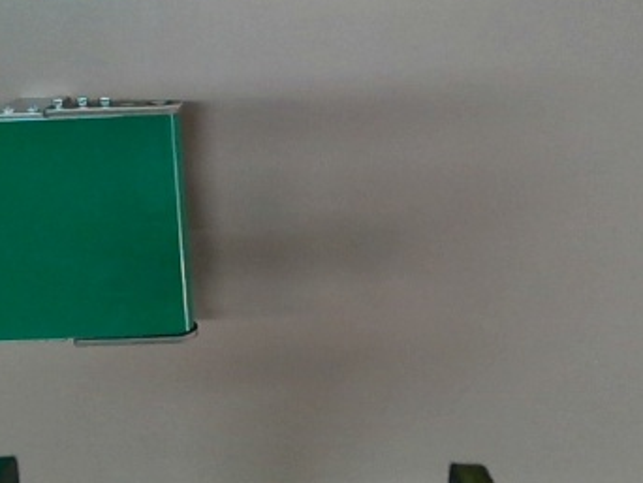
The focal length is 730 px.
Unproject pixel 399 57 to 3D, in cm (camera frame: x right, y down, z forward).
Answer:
(5.3, -12.7, 50.0)

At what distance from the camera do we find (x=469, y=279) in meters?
0.56

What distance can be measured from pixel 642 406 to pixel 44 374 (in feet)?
1.60

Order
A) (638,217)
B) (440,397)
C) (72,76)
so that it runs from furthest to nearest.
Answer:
(440,397) → (638,217) → (72,76)

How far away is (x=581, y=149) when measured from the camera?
1.750ft

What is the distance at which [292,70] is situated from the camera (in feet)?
1.63

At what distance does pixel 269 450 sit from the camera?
60.5cm

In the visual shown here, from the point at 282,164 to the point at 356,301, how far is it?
0.401 feet

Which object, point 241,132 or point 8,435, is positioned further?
point 8,435

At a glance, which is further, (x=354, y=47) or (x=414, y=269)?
(x=414, y=269)

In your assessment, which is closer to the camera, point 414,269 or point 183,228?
point 183,228

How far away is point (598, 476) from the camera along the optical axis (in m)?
0.64

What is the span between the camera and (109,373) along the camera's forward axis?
22.47 inches

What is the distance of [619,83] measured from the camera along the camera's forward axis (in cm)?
51.9

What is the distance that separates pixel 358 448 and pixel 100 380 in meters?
0.22

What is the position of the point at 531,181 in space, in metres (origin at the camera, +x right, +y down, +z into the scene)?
(0.153, -0.045, 0.539)

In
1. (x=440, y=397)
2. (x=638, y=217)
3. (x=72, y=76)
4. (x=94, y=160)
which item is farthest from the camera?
(x=440, y=397)

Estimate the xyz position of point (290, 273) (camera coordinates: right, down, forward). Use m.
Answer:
(-0.024, 0.024, 0.551)

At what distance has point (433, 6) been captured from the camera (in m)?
0.49

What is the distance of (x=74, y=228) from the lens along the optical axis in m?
0.46

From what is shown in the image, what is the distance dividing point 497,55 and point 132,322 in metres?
0.31

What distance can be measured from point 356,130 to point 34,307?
250 millimetres

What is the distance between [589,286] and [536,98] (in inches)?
6.16
